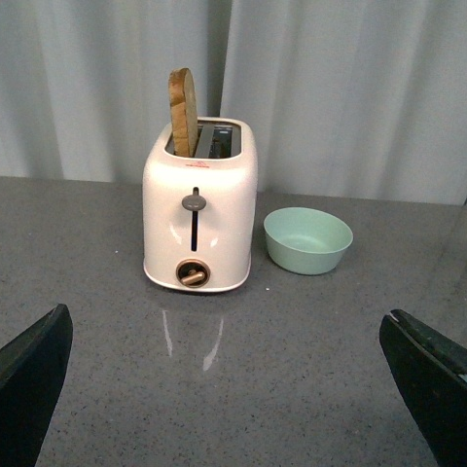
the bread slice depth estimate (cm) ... 42.6
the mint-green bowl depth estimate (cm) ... 58.8
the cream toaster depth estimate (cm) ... 38.2
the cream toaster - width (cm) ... 12.0
